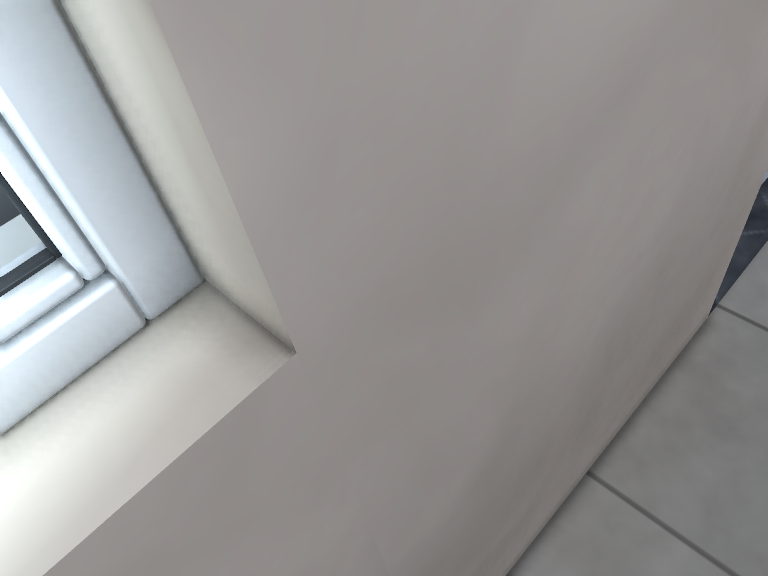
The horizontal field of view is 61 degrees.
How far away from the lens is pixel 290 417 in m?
0.449

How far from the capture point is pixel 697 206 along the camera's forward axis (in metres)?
1.015

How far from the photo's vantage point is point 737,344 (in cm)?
159.9

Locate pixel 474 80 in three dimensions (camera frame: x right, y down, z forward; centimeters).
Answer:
(5.8, -13.4, 41.7)

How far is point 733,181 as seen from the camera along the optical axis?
1118 millimetres

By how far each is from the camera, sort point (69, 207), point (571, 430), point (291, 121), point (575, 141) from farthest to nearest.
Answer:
point (571, 430)
point (575, 141)
point (69, 207)
point (291, 121)

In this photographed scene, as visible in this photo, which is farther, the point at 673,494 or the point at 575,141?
the point at 673,494

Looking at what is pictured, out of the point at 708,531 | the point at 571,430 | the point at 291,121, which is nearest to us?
the point at 291,121

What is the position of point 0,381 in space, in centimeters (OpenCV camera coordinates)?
(-22.9, 5.6, 38.6)

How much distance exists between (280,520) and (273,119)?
33.2 centimetres

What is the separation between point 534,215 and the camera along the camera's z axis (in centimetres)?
58.4

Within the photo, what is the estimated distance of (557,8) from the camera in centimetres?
44.8

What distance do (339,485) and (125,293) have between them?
9.86 inches

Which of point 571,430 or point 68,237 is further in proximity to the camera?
point 571,430

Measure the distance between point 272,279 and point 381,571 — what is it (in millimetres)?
508

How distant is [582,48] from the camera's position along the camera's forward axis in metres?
0.501

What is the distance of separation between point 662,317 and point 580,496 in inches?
17.64

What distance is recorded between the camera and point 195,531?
43.1 cm

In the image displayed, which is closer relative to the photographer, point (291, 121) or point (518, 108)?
point (291, 121)

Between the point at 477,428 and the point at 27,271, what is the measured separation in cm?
51.3

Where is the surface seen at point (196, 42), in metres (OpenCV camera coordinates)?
(-0.076, -0.100, 0.263)

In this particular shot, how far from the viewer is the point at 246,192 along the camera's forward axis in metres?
0.321

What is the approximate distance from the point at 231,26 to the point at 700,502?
143.6 centimetres
